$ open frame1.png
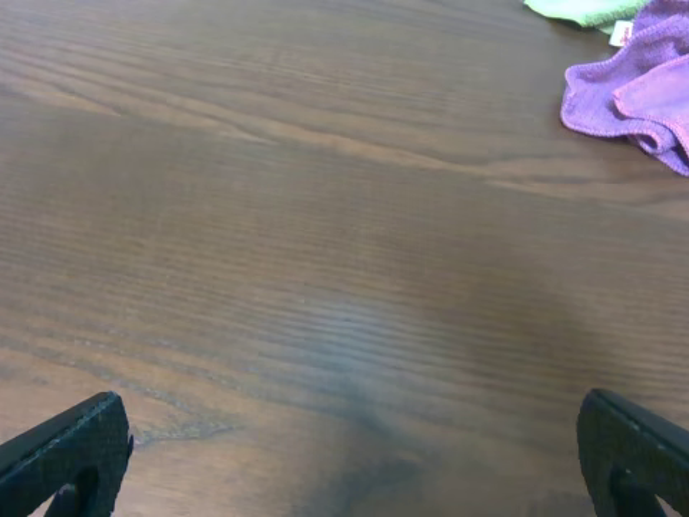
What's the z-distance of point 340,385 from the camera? 21.5 centimetres
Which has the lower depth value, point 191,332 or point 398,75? Point 191,332
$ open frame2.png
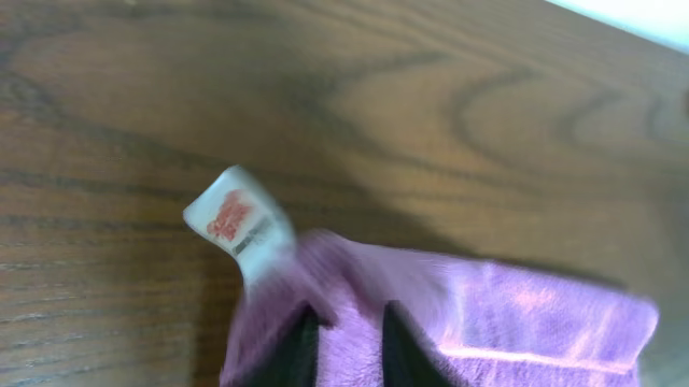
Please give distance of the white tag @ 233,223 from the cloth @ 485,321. 14.5 centimetres
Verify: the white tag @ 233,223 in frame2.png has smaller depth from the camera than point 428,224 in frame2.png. Yes
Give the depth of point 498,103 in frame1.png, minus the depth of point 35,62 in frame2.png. 23.6 centimetres
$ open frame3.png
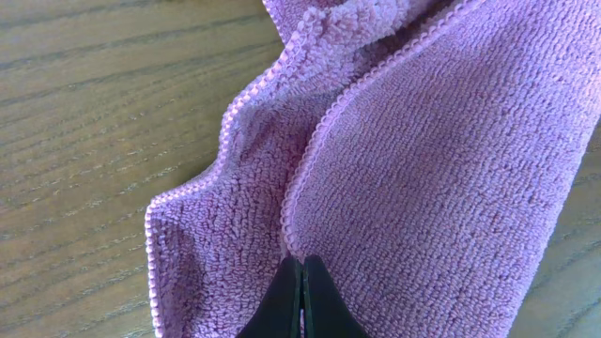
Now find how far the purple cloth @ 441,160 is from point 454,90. 2.6 centimetres
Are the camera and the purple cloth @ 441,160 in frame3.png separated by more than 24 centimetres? No
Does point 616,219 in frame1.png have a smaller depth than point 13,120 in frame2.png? No
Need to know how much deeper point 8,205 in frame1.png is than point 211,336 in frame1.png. 3.6 centimetres
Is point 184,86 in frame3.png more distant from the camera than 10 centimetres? Yes
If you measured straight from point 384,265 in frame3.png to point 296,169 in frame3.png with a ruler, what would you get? 4.6 centimetres
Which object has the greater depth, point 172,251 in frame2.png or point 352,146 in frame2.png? Point 352,146 in frame2.png
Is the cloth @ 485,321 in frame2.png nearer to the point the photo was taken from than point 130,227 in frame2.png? No
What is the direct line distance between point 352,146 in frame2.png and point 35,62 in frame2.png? 12.5 centimetres
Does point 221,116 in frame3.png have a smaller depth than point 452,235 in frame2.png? Yes
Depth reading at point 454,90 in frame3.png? 10.8 centimetres
